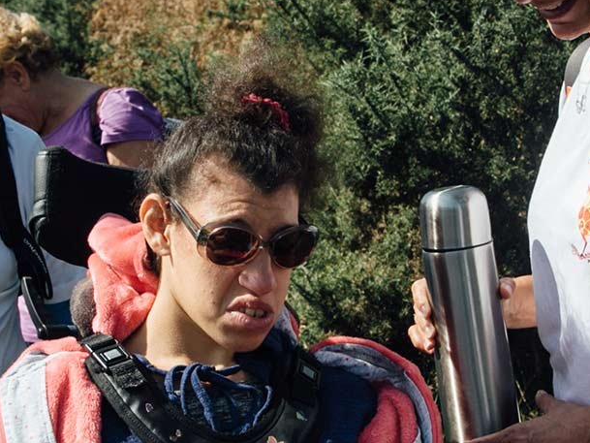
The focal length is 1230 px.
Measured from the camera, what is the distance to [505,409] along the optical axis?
2336 millimetres

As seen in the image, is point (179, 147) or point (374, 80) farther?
point (374, 80)

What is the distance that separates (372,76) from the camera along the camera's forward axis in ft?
17.7

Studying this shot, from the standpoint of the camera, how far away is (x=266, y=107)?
7.55ft

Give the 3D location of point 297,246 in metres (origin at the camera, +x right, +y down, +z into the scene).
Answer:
(0.01, 0.05, 2.24)

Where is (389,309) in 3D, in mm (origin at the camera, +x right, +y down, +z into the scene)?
(410, 380, 5324)

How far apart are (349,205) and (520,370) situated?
43.9 inches

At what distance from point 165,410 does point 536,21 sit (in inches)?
133

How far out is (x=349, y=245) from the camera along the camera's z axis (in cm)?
566

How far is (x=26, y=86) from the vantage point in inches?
185

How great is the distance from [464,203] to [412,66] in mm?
3198

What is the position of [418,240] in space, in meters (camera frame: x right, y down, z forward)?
(0.52, 0.08, 5.25)

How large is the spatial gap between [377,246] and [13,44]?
181 cm

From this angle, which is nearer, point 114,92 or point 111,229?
point 111,229

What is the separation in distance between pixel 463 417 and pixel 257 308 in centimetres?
47

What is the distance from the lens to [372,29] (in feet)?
18.1

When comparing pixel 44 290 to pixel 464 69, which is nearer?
pixel 44 290

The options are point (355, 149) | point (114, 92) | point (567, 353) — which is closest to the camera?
point (567, 353)

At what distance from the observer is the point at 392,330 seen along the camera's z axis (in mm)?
5330

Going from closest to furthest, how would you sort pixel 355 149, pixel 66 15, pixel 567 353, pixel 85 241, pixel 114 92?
1. pixel 567 353
2. pixel 85 241
3. pixel 114 92
4. pixel 355 149
5. pixel 66 15

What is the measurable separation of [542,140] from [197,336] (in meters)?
3.12

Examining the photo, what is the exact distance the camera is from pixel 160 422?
2128mm

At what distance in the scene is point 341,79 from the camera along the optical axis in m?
5.31
